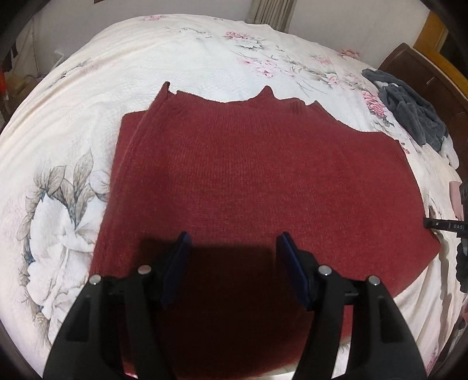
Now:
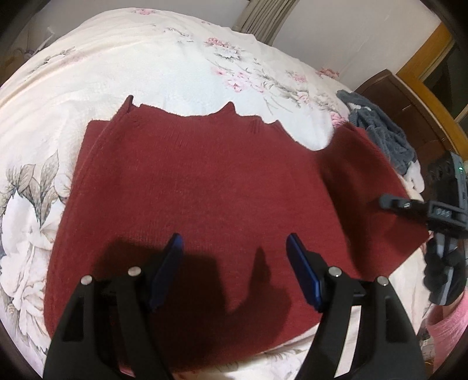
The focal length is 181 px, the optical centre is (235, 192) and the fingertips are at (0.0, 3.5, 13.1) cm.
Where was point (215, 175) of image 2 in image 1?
[270, 155]
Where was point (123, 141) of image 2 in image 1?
[167, 129]
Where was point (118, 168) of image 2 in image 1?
[164, 156]
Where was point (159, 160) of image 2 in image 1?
[208, 145]
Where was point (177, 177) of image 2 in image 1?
[231, 159]
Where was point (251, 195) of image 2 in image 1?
[307, 174]
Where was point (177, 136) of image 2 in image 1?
[222, 121]
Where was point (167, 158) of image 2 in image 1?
[216, 142]
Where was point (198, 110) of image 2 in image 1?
[235, 97]
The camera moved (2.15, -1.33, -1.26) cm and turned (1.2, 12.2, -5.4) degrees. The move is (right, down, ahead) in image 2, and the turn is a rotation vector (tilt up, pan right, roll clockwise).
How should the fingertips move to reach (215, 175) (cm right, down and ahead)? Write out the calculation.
Match in image 1: (270, 155)
Lens distortion: small
Without the rotation = (270, 155) rotated by (-1.2, -12.2, 5.4) degrees = (234, 161)
Disparity in x = 234 − 215 = 19 px
Pixels from centre = 234 − 235 = -1 px
Depth = (focal length × move right − pixels from centre × move ahead) ÷ disparity = (181 × 2.15 − (-1) × (-1.26)) ÷ 19 = (389.15 − 1.26) ÷ 19 = 387.89 ÷ 19 = 20.4 cm
Right of the camera = (x − centre x) × depth ÷ focal length = (215 − 235) × 20.4 ÷ 181 = -2.3 cm
Down from the camera = (y − centre y) × depth ÷ focal length = (175 − 192) × 20.4 ÷ 181 = -1.9 cm
From the fingertips = (right, down, depth) − fingertips = (-2.3, -1.9, 20.4) − (0.0, 3.5, 13.1) = (-2.3, -5.4, 7.3) cm
Would closing now pinch that exact spot? no
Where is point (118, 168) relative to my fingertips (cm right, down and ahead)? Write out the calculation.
Match in image 1: (164, 156)
Lens distortion: noticeable, but triangulation still works here
Without the rotation = (164, 156) rotated by (-1.2, -12.2, 5.4) degrees = (119, 147)
Disparity in y = 147 − 168 = -21 px
Pixels from centre = 147 − 192 = -45 px
Depth = (focal length × move down − pixels from centre × move ahead) ÷ disparity = (181 × (-1.33) − (-45) × (-1.26)) ÷ (-21) = (-240.73 − 56.7) ÷ (-21) = -297.43 ÷ (-21) = 14.2 cm
Right of the camera ≈ -11.0 cm
Down from the camera ≈ -2.3 cm
From the fingertips = (right, down, depth) − fingertips = (-11.0, -2.3, 14.2) − (0.0, 3.5, 13.1) = (-11.0, -5.8, 1.1) cm
Would closing now pinch that exact spot? no
